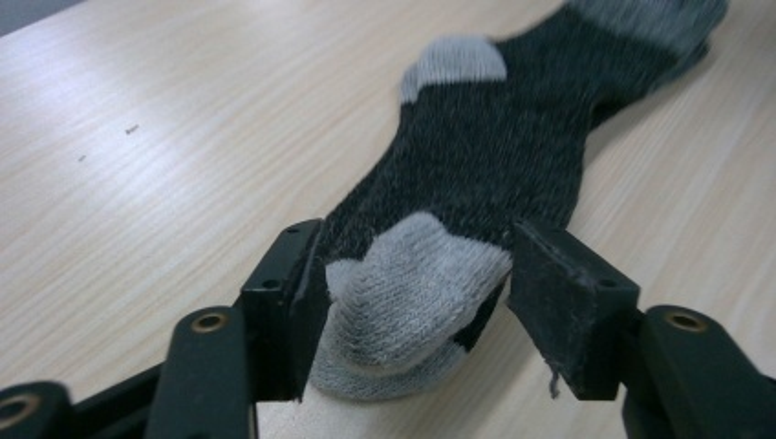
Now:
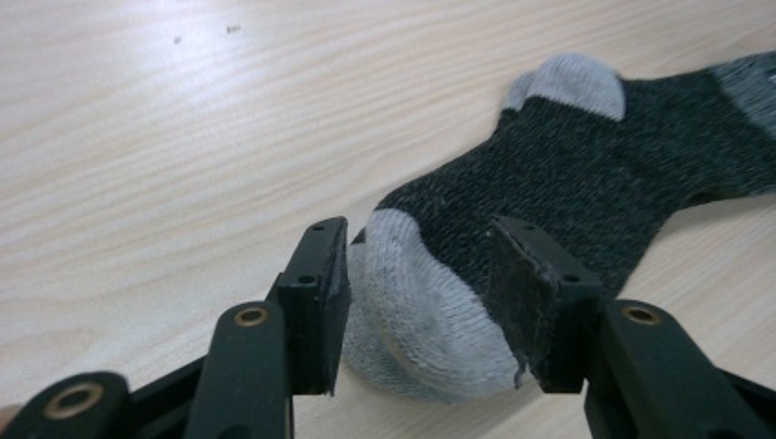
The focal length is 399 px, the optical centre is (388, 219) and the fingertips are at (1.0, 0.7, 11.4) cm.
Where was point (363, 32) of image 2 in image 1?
[253, 88]
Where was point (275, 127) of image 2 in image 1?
[193, 200]
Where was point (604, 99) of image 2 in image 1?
[485, 64]
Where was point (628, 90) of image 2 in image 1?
[503, 49]
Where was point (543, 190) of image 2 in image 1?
[466, 168]
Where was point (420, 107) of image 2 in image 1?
[323, 132]
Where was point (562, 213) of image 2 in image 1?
[491, 173]
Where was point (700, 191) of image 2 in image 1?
[600, 99]
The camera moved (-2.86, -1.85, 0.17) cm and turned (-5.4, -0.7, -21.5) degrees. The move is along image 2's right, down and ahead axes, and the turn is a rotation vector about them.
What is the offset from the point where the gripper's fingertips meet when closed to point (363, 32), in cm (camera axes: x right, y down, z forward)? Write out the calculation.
In image 1: (253, 88)
Lens distortion: small
Without the rotation = (253, 88) rotated by (5.4, 0.7, 21.5) degrees = (319, 4)
Parallax in x = 319 - 363 = -44 px
Pixels from centre = 319 - 388 = -69 px
Depth = (focal length · move right - pixels from centre · move ahead) / parallax = (399 · (-2.86) - (-69) · 0.17) / (-44) = (-1141.14 - (-11.73)) / (-44) = -1129.41 / (-44) = 25.7 cm
Right of the camera ≈ -1.6 cm
Down from the camera ≈ -12.2 cm
From the fingertips = (right, down, depth) - fingertips = (-1.6, -12.2, 25.7) - (1.0, 0.7, 11.4) = (-2.6, -12.9, 14.3) cm
Between the fingers? no
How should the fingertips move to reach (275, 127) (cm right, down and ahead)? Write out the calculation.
In image 1: (193, 200)
Lens distortion: small
Without the rotation = (193, 200) rotated by (5.4, 0.7, 21.5) degrees = (223, 93)
Parallax in x = 223 - 275 = -52 px
Pixels from centre = 223 - 388 = -165 px
Depth = (focal length · move right - pixels from centre · move ahead) / parallax = (399 · (-2.86) - (-165) · 0.17) / (-52) = (-1141.14 - (-28.05)) / (-52) = -1113.09 / (-52) = 21.4 cm
Right of the camera = (x - centre x) · depth / focal length = (275 - 388) · 21.4 / 399 = -6.1 cm
Down from the camera = (y - centre y) · depth / focal length = (127 - 219) · 21.4 / 399 = -4.9 cm
From the fingertips = (right, down, depth) - fingertips = (-6.1, -4.9, 21.4) - (1.0, 0.7, 11.4) = (-7.1, -5.6, 10.0) cm
Between the fingers? no
